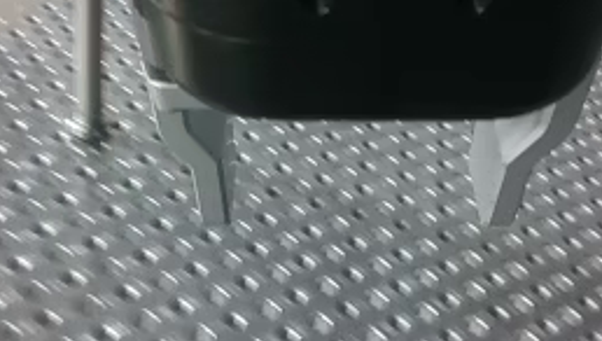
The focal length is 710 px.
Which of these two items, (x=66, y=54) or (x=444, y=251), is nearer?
(x=444, y=251)

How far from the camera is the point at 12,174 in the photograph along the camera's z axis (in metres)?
0.30

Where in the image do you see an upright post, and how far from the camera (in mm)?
[87, 1], 291 mm

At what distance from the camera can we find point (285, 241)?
11.79 inches

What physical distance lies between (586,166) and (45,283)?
289 millimetres

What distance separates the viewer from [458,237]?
321 mm

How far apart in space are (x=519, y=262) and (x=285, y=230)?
10.5 cm

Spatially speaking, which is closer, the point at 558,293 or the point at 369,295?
the point at 369,295

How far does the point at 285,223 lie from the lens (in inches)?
12.02

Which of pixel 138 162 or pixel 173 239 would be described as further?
pixel 138 162

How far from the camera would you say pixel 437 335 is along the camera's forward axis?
0.27m

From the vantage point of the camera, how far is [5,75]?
1.164ft

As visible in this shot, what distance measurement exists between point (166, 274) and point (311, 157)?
10.9 cm

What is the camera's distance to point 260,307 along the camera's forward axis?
10.46 inches

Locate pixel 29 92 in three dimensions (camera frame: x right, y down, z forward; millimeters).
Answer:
(-133, -38, 348)

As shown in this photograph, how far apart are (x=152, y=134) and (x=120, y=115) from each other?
0.02 m

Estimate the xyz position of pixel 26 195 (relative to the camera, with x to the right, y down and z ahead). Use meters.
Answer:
(-0.111, 0.010, 0.289)

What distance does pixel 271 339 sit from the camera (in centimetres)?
25.3
